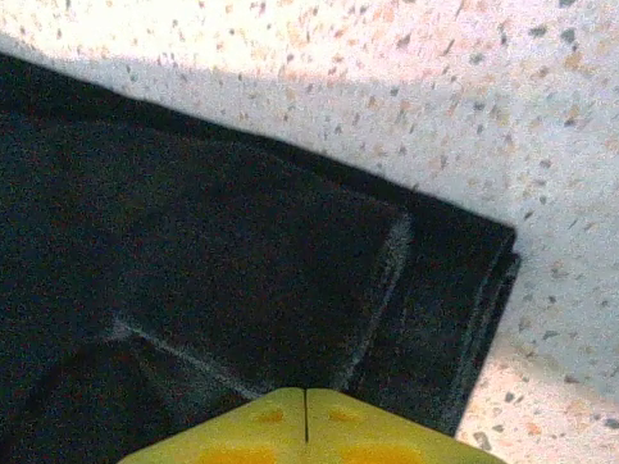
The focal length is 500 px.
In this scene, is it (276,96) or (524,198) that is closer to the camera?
(524,198)

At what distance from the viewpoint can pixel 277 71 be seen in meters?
0.146

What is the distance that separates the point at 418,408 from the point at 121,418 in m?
0.094

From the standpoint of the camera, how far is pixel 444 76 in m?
0.126

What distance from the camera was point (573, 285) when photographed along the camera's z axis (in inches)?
4.44

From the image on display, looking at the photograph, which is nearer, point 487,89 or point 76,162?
point 487,89

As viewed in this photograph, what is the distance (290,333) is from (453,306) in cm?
3.7

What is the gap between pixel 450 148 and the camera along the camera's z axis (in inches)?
4.92

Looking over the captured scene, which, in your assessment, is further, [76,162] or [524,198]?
[76,162]

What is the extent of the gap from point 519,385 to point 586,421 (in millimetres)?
15

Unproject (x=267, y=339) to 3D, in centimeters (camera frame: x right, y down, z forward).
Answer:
(-0.9, 2.2, 10.5)

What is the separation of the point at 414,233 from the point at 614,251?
1.69 inches

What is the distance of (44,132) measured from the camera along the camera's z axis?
16.9 cm

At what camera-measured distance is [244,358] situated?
105mm

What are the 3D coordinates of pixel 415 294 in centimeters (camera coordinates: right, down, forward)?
(2.4, 1.4, 11.5)

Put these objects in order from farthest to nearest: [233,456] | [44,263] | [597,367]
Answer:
[44,263], [597,367], [233,456]

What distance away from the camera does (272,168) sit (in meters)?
0.127

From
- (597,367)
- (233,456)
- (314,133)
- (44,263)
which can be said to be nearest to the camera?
(233,456)

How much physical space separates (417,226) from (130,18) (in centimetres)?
12.4

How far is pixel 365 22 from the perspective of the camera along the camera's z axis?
5.31 inches

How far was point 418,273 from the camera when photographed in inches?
4.58

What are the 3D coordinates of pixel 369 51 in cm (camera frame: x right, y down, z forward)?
(1.6, -4.8, 13.4)

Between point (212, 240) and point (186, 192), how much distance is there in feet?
0.066
